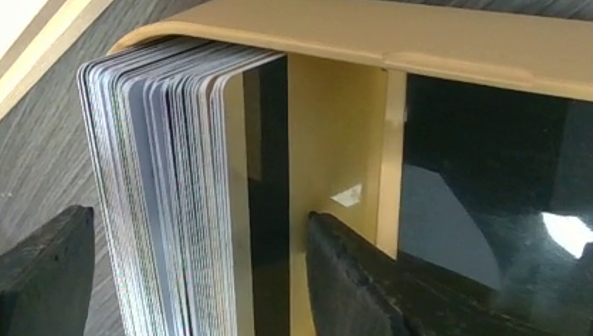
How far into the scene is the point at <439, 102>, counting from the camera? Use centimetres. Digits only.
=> 15.1
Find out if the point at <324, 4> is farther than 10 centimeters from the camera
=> yes
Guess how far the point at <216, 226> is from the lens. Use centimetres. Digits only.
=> 12.9
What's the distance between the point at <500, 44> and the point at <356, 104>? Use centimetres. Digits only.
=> 3.9
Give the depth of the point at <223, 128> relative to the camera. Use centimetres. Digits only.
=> 11.8
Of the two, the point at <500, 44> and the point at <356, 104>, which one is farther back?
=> point at <356, 104>
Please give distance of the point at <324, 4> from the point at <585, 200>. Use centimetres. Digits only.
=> 7.3
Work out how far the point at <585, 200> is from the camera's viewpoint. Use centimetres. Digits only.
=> 14.5
